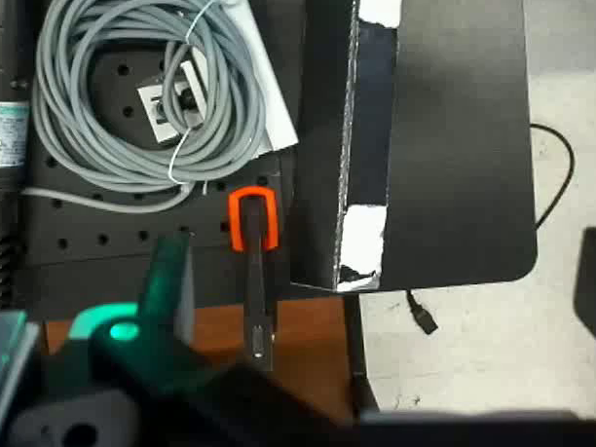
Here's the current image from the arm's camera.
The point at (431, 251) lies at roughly 19 inches from the camera.
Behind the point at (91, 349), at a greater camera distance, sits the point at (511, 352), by 49 inches.
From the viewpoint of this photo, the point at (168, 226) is 18 inches away.
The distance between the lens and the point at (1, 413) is 4 inches.
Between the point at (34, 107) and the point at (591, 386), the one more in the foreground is the point at (34, 107).
